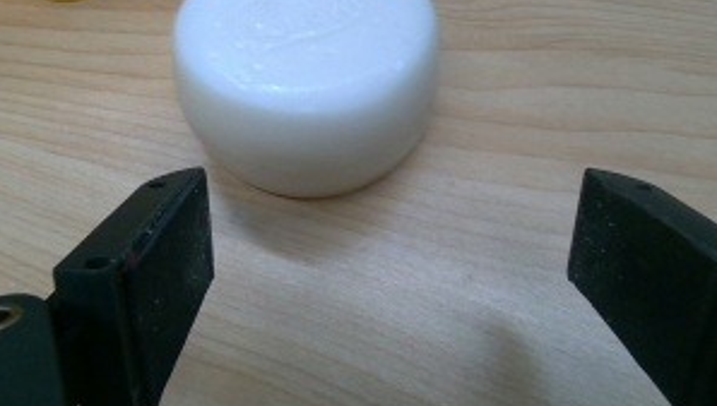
(1) I'd like to know the distance between the white round puck at column 309, row 80 and the point at column 590, row 94.
Solution: The white round puck at column 309, row 80 and the point at column 590, row 94 are 9.2 cm apart.
(2) I'd like to know the distance between the point at column 528, row 313 and the point at column 321, row 123.
Solution: The point at column 528, row 313 and the point at column 321, row 123 are 6.5 cm apart.
(3) I'd like to know the distance between the point at column 133, row 42 and the point at column 289, row 128.
Solution: The point at column 133, row 42 and the point at column 289, row 128 are 8.8 cm apart.
(4) I'd like to know the distance between the point at column 354, row 54 and the point at column 234, row 73.
Solution: The point at column 354, row 54 and the point at column 234, row 73 are 2.7 cm apart.
(5) The point at column 590, row 94 and the point at column 234, row 73: which of them is farther from the lens?
Solution: From the camera's viewpoint, the farther of the point at column 590, row 94 and the point at column 234, row 73 is the point at column 590, row 94.
(6) Where along the depth axis is the white round puck at column 309, row 80, counting from the camera?
Solution: The white round puck at column 309, row 80 sits 11.0 cm from the camera.
